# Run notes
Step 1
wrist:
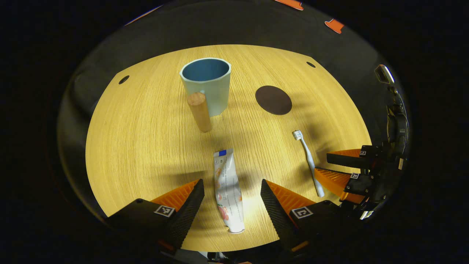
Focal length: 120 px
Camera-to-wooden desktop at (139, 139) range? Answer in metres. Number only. 0.207
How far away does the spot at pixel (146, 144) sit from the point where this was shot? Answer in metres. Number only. 0.205
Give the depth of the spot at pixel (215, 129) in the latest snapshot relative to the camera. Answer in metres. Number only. 0.231
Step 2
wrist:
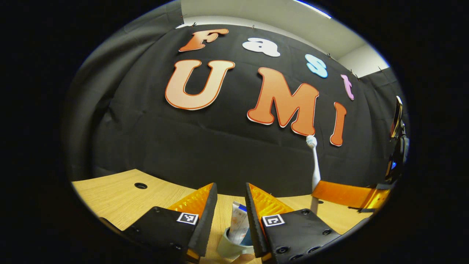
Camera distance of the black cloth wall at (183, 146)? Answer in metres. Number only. 0.495
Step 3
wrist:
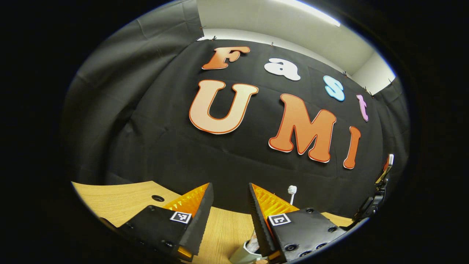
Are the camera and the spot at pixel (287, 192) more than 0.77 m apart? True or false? false
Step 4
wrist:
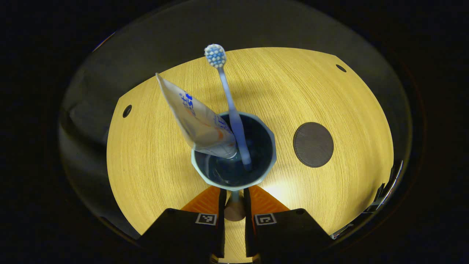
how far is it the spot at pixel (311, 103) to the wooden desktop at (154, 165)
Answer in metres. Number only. 0.429
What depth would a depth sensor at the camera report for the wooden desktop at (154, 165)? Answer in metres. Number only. 0.227
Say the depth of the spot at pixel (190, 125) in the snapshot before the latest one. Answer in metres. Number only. 0.556
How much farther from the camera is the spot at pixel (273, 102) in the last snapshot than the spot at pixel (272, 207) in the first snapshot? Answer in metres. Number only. 0.152
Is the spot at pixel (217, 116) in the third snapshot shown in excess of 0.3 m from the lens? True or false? true
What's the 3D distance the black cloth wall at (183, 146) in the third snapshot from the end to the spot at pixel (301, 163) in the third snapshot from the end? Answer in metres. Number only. 0.614
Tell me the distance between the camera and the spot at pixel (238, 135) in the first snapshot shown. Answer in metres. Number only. 0.229
